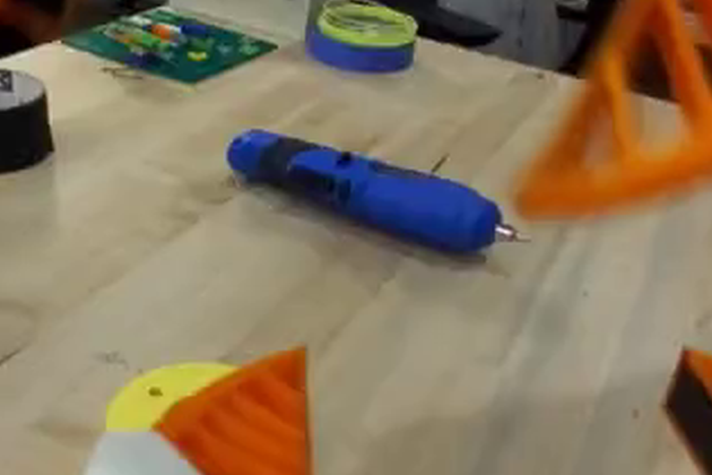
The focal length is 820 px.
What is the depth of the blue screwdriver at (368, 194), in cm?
57.2
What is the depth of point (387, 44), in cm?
86.0
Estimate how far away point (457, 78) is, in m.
0.891
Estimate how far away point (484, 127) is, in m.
0.781
